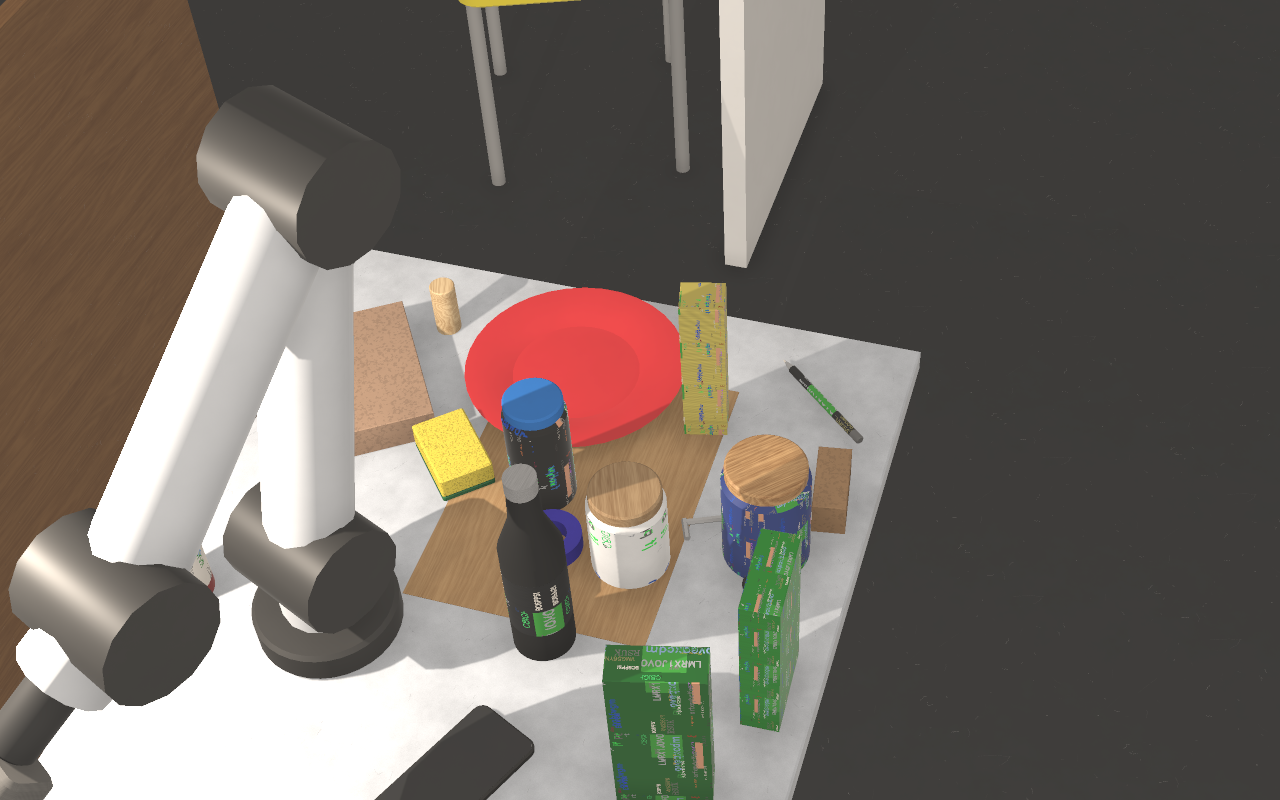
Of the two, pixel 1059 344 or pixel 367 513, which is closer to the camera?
pixel 367 513

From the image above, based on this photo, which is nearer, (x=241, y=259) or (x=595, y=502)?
(x=241, y=259)

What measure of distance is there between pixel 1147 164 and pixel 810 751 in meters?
1.539

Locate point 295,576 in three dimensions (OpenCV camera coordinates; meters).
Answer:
(-0.304, 0.156, 1.502)

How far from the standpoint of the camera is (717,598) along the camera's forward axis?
1634mm

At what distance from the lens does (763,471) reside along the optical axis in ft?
5.147

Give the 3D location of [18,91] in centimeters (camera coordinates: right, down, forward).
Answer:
(-57.9, -28.8, 158.5)

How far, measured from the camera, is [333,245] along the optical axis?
1.306 m

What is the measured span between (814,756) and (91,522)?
148.5 centimetres

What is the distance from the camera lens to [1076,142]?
3489mm

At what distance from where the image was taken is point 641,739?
1.414 meters

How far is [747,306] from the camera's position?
3210mm

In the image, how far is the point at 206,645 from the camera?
131.4 cm

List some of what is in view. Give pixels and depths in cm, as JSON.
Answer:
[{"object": "box", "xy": [831, 490], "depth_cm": 166.7}]

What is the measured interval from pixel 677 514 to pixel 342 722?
38.8 cm

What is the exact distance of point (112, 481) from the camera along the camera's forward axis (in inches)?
50.54

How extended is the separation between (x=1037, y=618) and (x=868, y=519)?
110.2cm

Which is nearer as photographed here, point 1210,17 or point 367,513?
point 367,513
